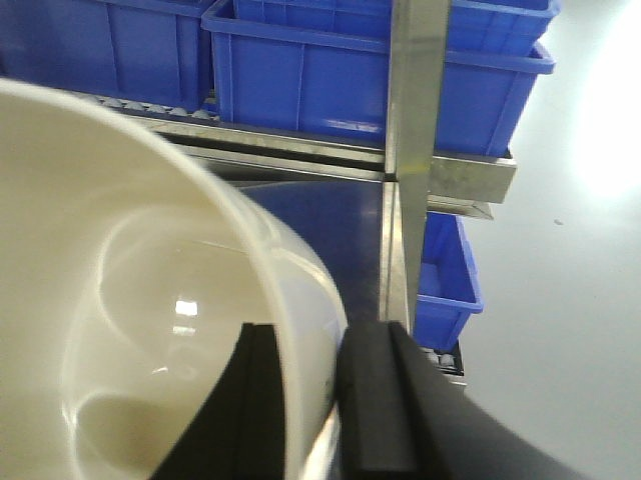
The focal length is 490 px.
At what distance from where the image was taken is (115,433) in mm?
151

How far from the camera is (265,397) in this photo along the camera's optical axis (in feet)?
0.289

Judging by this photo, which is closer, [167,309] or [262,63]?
[167,309]

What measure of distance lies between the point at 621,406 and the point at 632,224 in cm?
77.5

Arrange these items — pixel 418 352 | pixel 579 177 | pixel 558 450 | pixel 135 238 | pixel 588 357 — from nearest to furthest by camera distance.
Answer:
1. pixel 418 352
2. pixel 135 238
3. pixel 558 450
4. pixel 588 357
5. pixel 579 177

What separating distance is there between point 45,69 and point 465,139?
2.091ft

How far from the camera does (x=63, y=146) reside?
0.119 metres

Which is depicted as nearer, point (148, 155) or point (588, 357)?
point (148, 155)

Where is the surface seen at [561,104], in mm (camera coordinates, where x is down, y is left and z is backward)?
(-565, -1167, -2368)

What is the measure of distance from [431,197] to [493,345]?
73.6 cm

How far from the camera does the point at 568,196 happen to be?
1.841m

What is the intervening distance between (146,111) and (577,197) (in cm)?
164.2

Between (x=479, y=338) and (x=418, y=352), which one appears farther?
(x=479, y=338)

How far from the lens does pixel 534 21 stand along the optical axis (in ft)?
1.946

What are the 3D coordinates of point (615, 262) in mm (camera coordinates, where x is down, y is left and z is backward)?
(126, -939, -1561)

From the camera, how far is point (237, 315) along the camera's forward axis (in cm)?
16.2

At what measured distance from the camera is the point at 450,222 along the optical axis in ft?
4.091

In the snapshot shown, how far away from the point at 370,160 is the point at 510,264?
104.9cm

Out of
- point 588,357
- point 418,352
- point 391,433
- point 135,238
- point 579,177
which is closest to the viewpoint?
point 391,433

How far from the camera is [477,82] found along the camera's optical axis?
65.4 centimetres

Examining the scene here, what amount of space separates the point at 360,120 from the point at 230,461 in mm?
659

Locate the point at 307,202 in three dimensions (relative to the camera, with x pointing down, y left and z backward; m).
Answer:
(-0.026, 0.011, -0.637)

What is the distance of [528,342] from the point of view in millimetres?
1331
